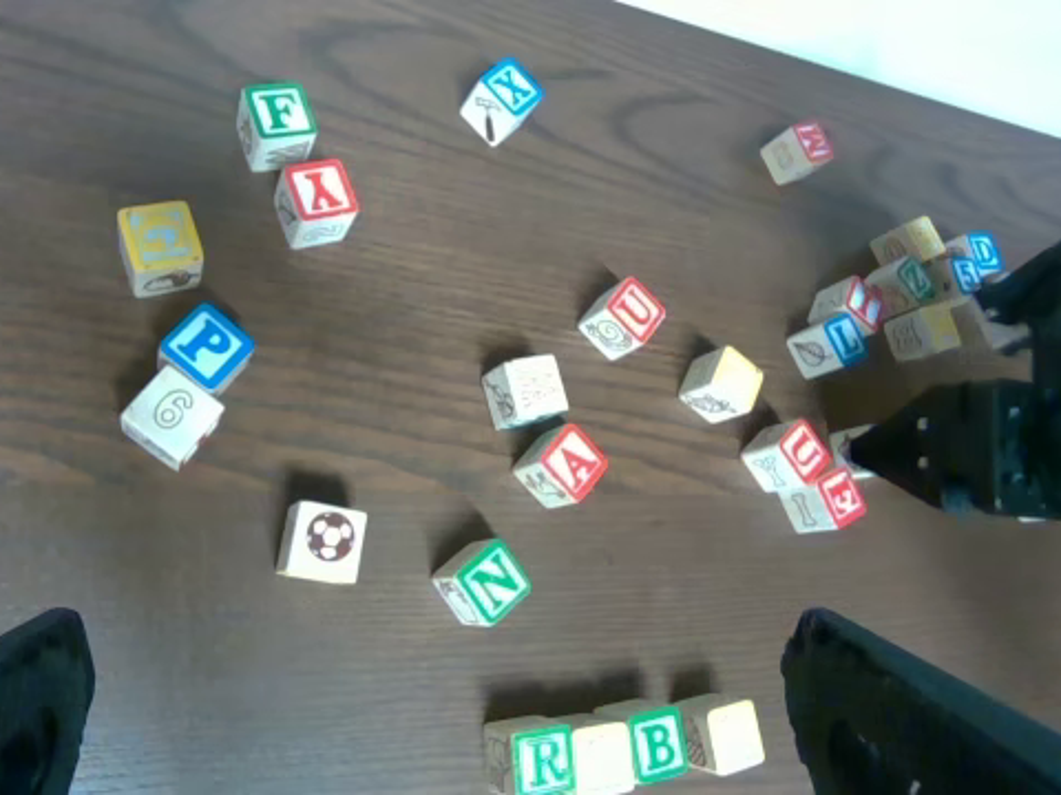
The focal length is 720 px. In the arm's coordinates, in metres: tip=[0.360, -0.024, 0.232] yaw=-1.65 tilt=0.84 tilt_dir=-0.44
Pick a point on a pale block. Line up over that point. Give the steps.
Pale block: at (326, 528)
Where the gripper would land: (221, 636)
Offset right in the image ~ 0.036 m
Offset up in the image ~ 0.045 m
Image right, in the arm's axes = (cos(yaw), sin(yaw)) = (cos(-1.65), sin(-1.65)) = (-0.079, -0.997)
Image up, in the arm's axes = (-sin(yaw), cos(yaw)) = (0.997, -0.079)
Move = offset right * image right + offset up * image up = 0.036 * (-0.079, -0.997) + 0.045 * (0.997, -0.079) = (0.042, -0.039) m
Goal = tip + move = (0.360, -0.024) + (0.042, -0.039) = (0.402, -0.063) m
Distance to move = sqrt(0.042**2 + (-0.039)**2) = 0.057 m
Lined up before the move (within 0.02 m)? 0.057 >= 0.02, so no
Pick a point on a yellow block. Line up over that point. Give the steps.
Yellow block: at (158, 235)
Where the gripper would land: (221, 636)
Offset right in the image ~ -0.047 m
Offset up in the image ~ 0.166 m
Image right, in the arm's axes = (cos(yaw), sin(yaw)) = (cos(-1.65), sin(-1.65)) = (-0.079, -0.997)
Image up, in the arm's axes = (-sin(yaw), cos(yaw)) = (0.997, -0.079)
Move = offset right * image right + offset up * image up = -0.047 * (-0.079, -0.997) + 0.166 * (0.997, -0.079) = (0.169, 0.034) m
Goal = tip + move = (0.360, -0.024) + (0.169, 0.034) = (0.529, 0.010) m
Distance to move = sqrt(0.169**2 + 0.034**2) = 0.172 m
Lined up before the move (within 0.02 m)? 0.172 >= 0.02, so no
